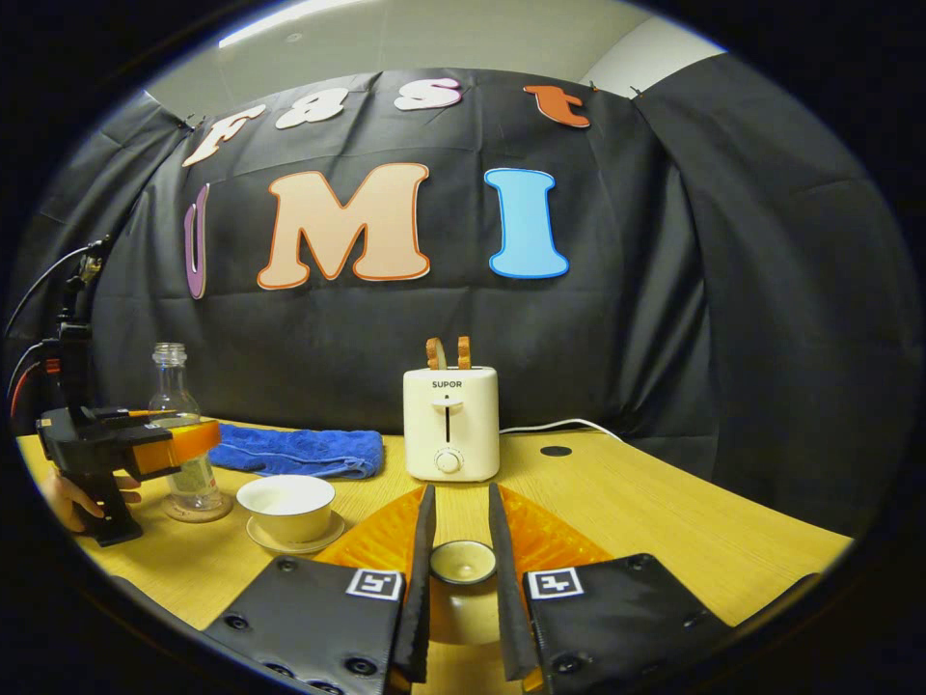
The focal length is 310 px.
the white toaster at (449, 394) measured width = 13 centimeters
